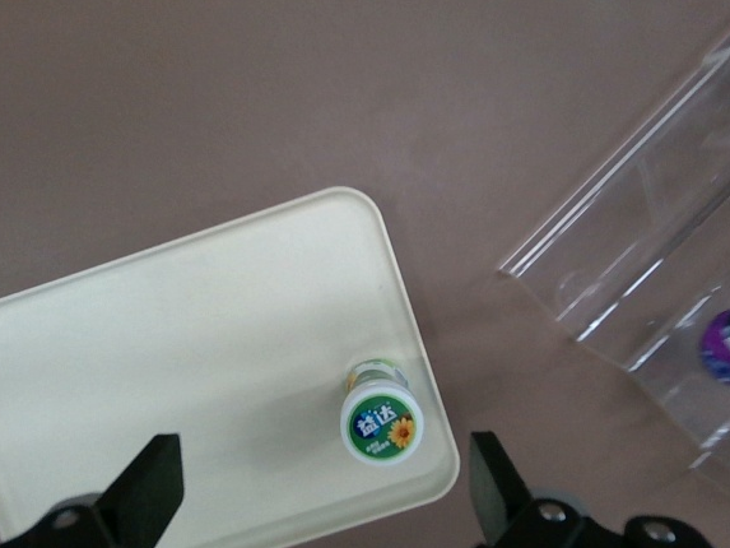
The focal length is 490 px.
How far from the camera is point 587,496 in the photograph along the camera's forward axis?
410 mm

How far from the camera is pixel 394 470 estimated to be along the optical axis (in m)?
0.405

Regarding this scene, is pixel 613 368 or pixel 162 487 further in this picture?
pixel 613 368

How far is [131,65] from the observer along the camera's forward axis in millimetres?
386

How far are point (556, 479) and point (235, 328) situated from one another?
29.4 centimetres

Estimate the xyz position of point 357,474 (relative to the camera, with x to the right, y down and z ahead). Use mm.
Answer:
(-6, 166, 405)

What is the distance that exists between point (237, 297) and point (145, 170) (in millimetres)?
126

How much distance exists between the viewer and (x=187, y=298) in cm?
39.5

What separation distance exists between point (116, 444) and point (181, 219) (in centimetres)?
19.3

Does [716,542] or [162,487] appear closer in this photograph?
[162,487]

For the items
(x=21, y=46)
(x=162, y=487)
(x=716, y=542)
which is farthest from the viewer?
(x=716, y=542)

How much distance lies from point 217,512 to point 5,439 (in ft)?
0.605

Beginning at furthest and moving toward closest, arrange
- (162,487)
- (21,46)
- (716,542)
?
(716,542), (21,46), (162,487)

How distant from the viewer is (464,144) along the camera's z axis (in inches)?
15.40

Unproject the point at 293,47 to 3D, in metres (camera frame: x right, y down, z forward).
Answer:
(-0.057, -0.180, 0.385)

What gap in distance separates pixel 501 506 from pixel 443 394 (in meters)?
0.304

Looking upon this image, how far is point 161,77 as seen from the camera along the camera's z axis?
38.6 cm

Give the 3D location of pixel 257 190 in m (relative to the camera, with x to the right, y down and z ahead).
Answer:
(-0.086, -0.067, 0.393)

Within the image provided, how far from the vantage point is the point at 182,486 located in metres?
0.140

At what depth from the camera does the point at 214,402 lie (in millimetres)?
401

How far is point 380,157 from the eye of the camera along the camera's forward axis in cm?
39.2

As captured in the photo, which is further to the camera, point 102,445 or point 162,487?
point 102,445

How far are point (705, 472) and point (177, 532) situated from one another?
44.1 centimetres
